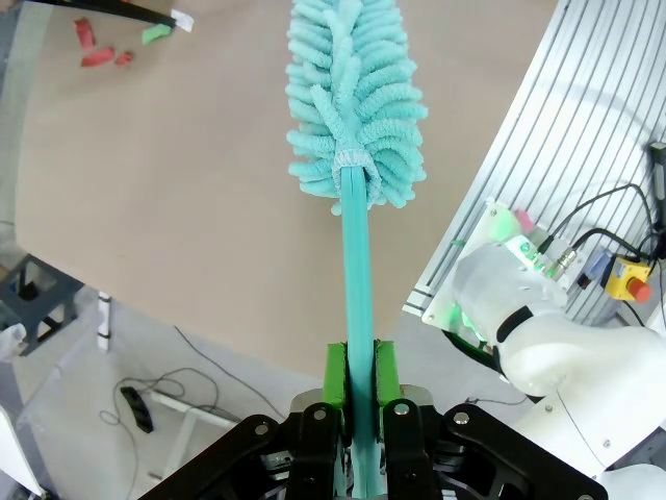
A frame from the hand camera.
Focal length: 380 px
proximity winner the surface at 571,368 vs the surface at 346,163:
The surface at 346,163
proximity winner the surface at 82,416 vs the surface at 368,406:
The surface at 368,406
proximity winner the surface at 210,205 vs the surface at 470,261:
The surface at 210,205
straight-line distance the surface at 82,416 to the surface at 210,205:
2.447m
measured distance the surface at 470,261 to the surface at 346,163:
0.491m
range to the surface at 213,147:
0.405m
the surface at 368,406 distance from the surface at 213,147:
0.362m
